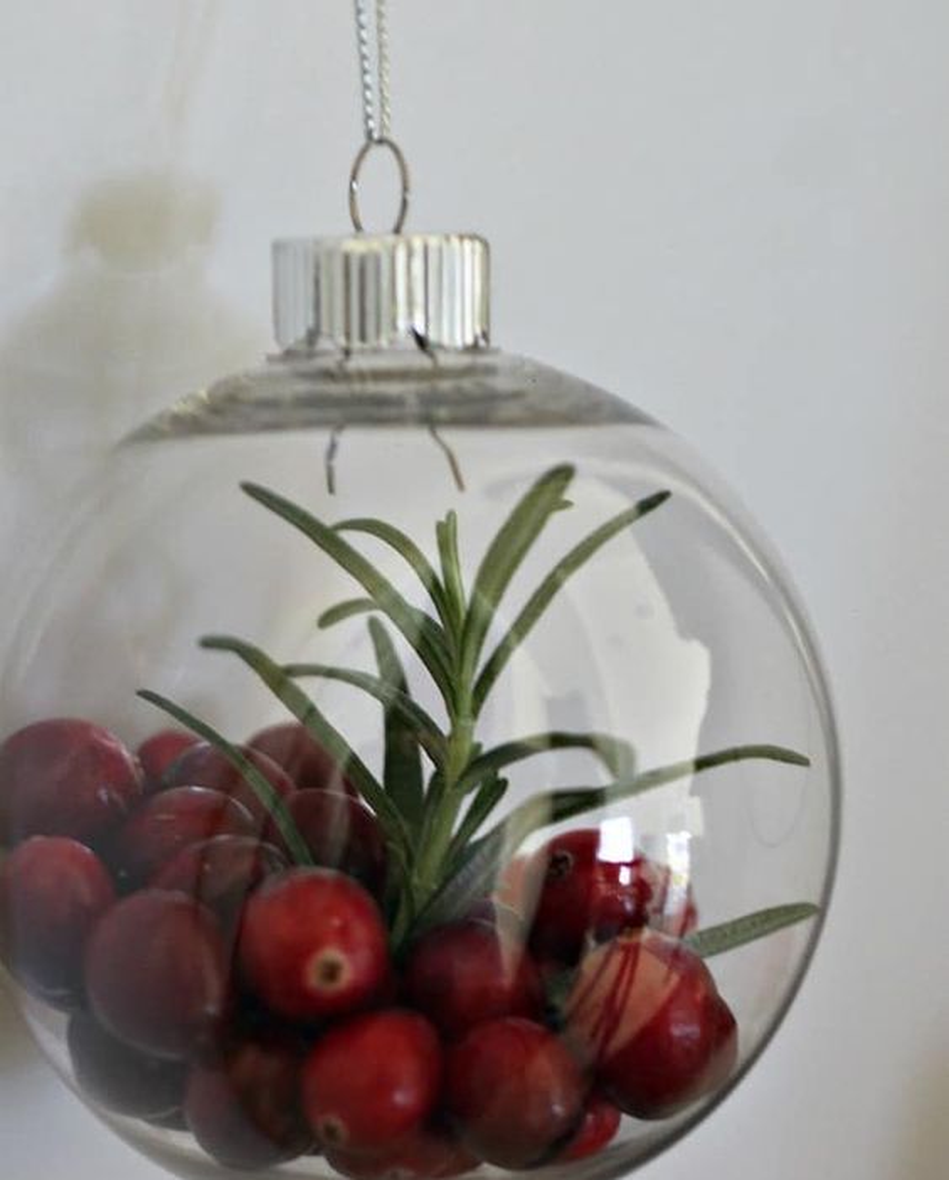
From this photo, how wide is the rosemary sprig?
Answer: 60 millimetres
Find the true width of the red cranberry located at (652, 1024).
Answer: 16 millimetres
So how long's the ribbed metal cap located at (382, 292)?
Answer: 21 millimetres
